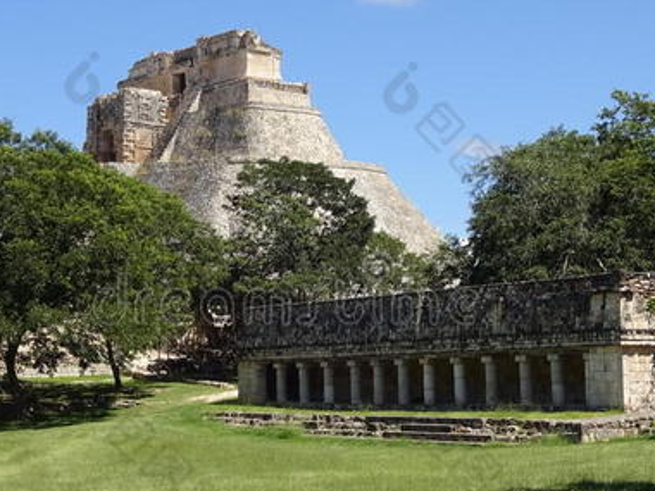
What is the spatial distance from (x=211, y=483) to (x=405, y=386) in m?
17.6

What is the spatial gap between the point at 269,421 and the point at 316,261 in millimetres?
21618

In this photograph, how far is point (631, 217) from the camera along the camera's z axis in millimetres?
42777

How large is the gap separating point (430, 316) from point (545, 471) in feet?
52.0

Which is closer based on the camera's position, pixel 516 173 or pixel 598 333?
pixel 598 333

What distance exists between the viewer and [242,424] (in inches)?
1266

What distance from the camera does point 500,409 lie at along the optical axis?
3065 cm

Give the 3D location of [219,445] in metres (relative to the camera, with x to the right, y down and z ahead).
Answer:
(-2.45, 4.55, 25.90)

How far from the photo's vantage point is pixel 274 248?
5286 cm

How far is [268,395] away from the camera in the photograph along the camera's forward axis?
42.0 m

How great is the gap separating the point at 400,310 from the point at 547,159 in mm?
15801

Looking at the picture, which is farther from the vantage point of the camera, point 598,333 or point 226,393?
point 226,393

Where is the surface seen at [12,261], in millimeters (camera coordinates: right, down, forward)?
(-9719, 476, 35211)

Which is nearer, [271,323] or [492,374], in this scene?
[492,374]

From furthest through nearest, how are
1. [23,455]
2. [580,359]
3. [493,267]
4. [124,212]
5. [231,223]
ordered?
[231,223], [493,267], [124,212], [580,359], [23,455]

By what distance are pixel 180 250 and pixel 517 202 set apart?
14.5 metres

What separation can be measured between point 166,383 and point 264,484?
105 feet

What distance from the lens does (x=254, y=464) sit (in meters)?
21.2

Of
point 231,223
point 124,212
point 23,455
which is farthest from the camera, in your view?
point 231,223

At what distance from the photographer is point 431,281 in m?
53.3

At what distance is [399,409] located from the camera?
33.7 meters

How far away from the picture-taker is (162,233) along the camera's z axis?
45.2 meters

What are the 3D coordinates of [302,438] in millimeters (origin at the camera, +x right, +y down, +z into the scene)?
(-614, 4750, 28091)
